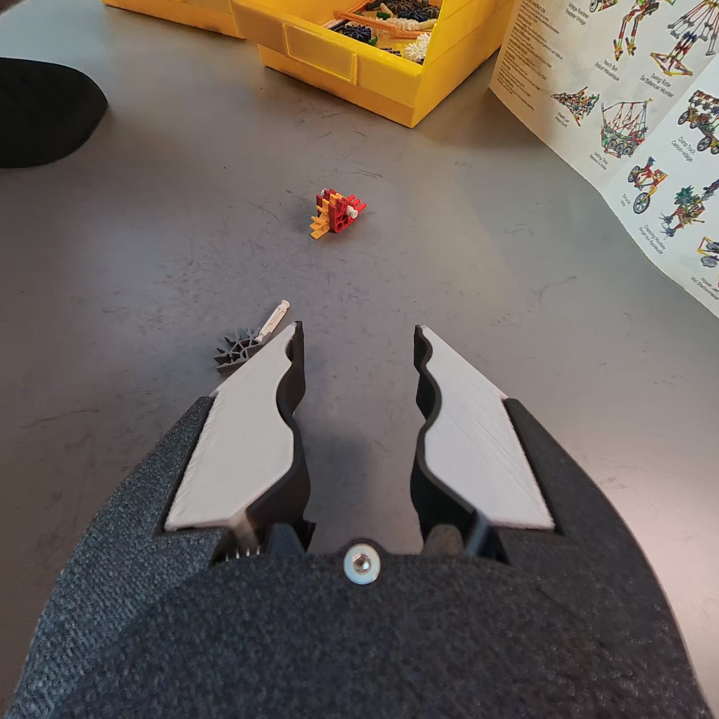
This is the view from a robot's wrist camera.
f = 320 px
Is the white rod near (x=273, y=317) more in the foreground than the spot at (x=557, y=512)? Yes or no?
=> No
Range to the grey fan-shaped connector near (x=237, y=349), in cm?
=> The grey fan-shaped connector near (x=237, y=349) sits about 19.2 centimetres away.
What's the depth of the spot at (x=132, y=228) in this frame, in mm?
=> Around 232 millimetres.
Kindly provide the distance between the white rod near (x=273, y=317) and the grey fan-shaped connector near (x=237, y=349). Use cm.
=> 3.0 centimetres
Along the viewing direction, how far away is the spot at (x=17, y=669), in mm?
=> About 126 millimetres from the camera.
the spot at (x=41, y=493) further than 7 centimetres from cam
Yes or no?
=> Yes
